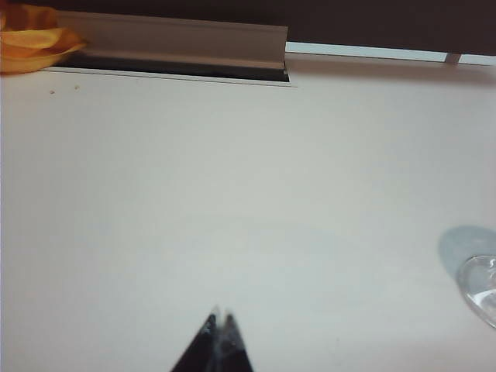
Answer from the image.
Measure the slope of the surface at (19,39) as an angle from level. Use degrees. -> approx. 69 deg
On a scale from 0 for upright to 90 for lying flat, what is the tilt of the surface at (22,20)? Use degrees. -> approx. 30 deg
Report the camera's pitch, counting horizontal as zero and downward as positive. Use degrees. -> approx. 39 deg
